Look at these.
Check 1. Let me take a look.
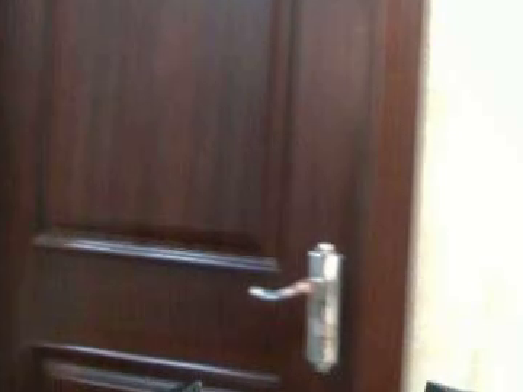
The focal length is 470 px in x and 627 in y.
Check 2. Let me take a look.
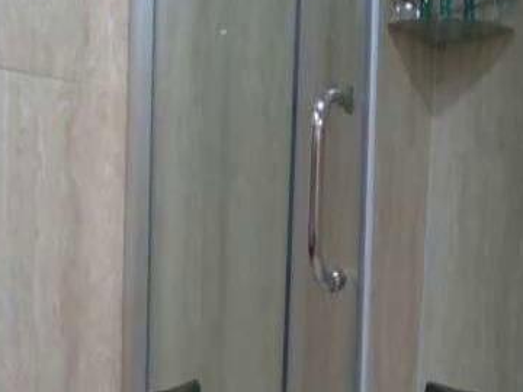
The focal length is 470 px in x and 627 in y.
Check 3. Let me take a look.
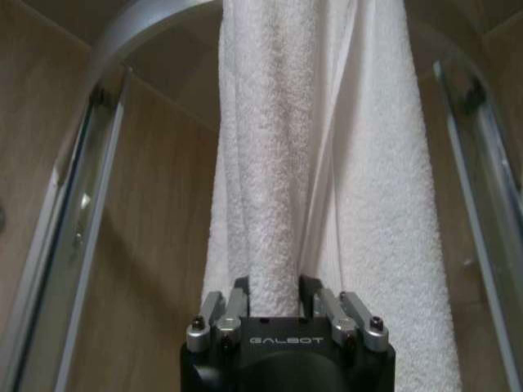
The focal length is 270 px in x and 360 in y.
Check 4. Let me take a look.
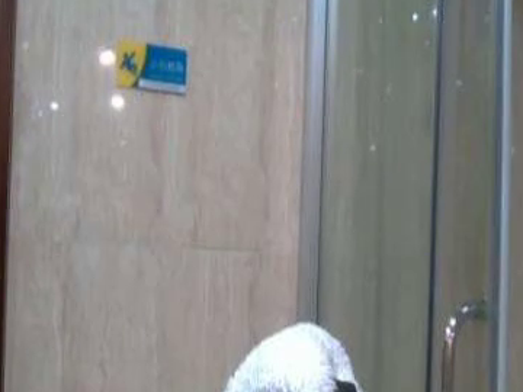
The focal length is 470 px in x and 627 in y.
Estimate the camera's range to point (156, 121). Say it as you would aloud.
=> Eighty-six centimetres.
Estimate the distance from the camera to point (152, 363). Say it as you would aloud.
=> Eighty-three centimetres.
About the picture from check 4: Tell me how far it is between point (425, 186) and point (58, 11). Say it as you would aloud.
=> Sixty-four centimetres.
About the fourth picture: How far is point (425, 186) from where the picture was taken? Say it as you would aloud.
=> Fifty-eight centimetres.
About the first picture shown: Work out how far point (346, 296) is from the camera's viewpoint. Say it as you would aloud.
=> Seventy centimetres.
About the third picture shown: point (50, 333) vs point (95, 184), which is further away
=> Point (95, 184).
